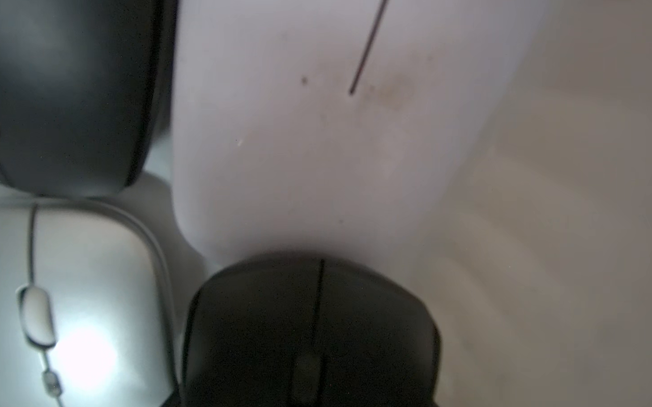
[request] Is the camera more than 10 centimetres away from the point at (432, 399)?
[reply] no
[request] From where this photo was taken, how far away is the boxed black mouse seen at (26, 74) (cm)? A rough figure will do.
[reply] Estimated at 5 centimetres.
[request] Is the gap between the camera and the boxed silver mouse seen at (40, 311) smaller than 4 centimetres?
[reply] no
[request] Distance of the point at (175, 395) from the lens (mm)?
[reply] Its depth is about 76 millimetres.
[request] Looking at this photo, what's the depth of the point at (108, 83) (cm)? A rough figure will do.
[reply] About 5 centimetres from the camera.
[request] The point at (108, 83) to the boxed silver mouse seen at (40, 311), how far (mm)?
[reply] 51 millimetres or so.
